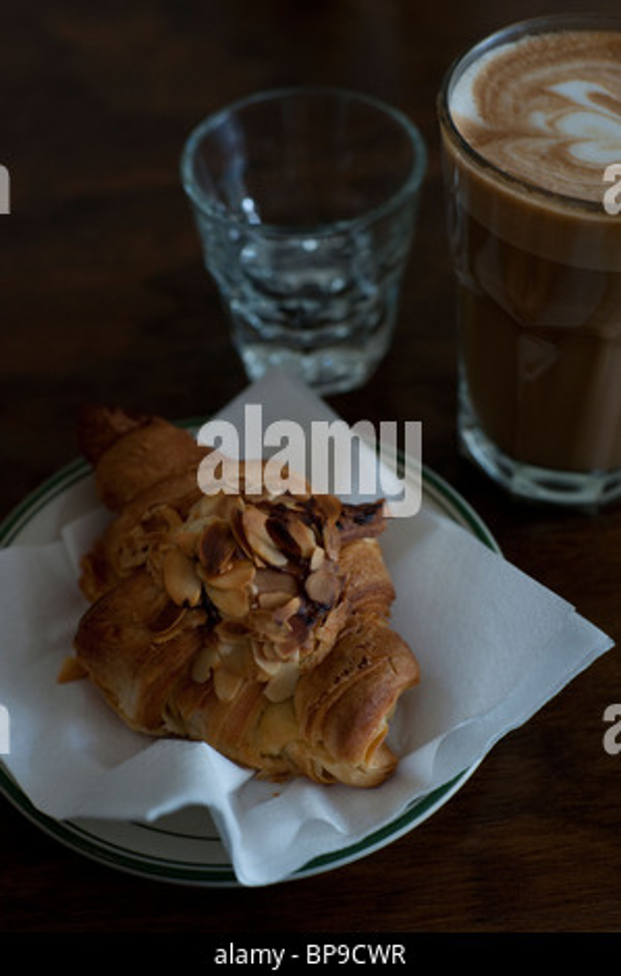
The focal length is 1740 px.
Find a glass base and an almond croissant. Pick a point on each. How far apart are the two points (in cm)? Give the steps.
Glass base: pixel (314, 366), depth ≈ 63.9 cm
Almond croissant: pixel (237, 611), depth ≈ 48.3 cm
Difference in the image plane ≈ 8.2 cm
Depth difference = 63.9 − 48.3 = 15.6 cm
Distance = √(difference in the image plane² + depth difference²) = √(8.2² + 15.6²) = 17.6 cm
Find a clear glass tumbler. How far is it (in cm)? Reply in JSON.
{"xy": [308, 227], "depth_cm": 67.0}
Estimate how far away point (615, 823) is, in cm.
50.1
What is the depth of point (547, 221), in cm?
50.8
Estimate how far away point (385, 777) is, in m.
0.486
